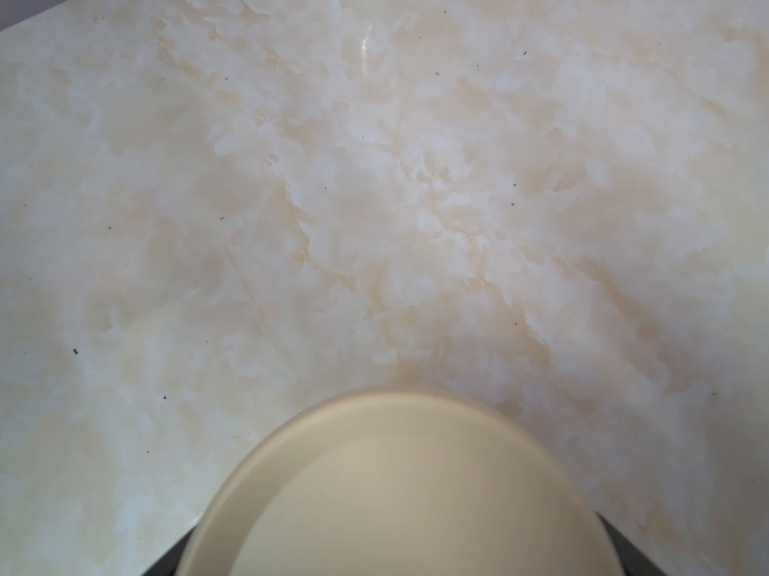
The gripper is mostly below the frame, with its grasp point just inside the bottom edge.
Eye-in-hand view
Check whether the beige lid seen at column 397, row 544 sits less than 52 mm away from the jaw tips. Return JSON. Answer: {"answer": true}
